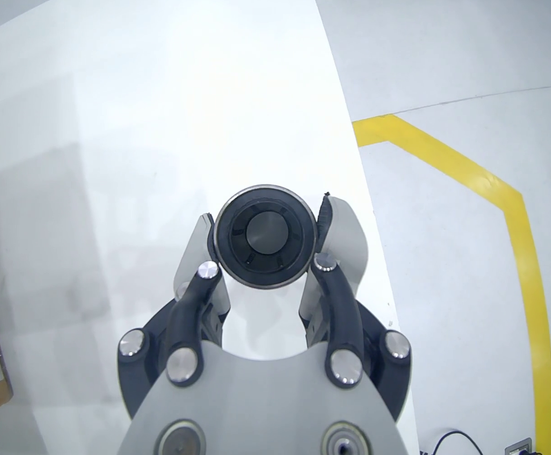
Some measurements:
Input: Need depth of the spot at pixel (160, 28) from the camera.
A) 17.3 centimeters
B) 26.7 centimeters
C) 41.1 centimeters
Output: A
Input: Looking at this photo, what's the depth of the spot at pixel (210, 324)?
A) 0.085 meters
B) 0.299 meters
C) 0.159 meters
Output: A
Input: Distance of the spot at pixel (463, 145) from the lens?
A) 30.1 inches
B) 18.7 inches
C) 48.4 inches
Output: A
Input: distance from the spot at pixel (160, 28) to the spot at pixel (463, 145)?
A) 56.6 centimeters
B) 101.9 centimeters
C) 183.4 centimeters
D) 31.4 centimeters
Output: B
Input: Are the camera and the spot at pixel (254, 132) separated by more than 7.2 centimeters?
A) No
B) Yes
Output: B
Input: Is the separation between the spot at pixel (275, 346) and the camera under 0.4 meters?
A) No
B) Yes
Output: B
